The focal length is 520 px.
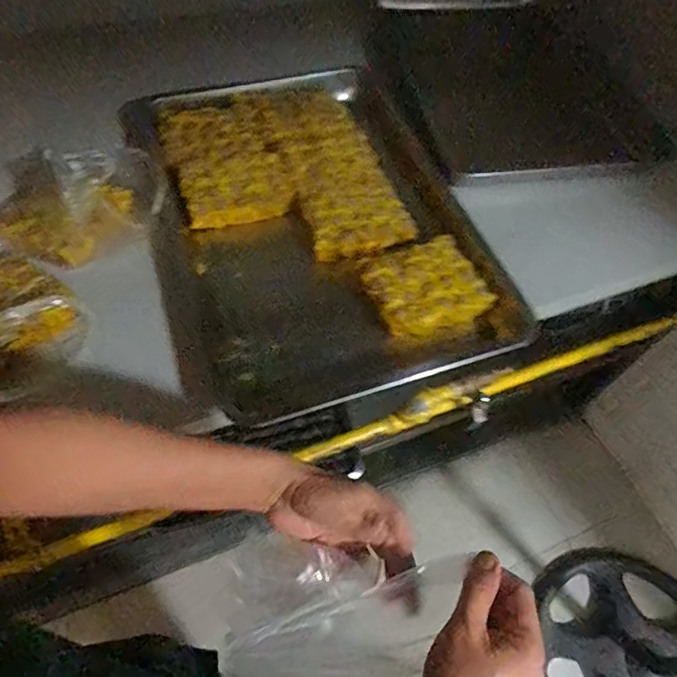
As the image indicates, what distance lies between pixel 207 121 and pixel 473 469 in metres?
1.07

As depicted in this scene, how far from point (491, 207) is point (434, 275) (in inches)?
9.18

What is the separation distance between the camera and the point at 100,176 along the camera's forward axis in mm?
633

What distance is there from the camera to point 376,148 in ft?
2.60

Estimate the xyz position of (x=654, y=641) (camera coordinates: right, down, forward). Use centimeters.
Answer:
(73.6, 70.4, 120.1)

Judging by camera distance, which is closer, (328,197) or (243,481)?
(243,481)

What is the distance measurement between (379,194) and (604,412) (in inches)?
39.87

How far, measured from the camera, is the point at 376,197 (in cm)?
73.6

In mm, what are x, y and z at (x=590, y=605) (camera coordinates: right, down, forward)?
(613, 649, 1254)

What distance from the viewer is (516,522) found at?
135.7 cm

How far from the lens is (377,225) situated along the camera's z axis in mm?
709

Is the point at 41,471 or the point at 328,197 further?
the point at 328,197

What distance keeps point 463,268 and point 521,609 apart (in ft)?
1.39

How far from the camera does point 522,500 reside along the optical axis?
1.37 meters

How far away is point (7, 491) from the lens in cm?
31.3

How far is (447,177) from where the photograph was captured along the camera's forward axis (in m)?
0.78

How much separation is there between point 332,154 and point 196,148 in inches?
7.94

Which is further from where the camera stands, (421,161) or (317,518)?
(421,161)

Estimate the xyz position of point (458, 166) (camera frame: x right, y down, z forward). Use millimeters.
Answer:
(181, -261, 781)

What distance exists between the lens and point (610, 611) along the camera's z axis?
1240mm

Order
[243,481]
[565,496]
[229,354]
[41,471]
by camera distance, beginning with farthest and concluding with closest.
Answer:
1. [565,496]
2. [229,354]
3. [243,481]
4. [41,471]

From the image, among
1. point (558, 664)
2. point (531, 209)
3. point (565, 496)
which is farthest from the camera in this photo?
point (565, 496)

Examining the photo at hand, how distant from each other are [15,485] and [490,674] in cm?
32.0
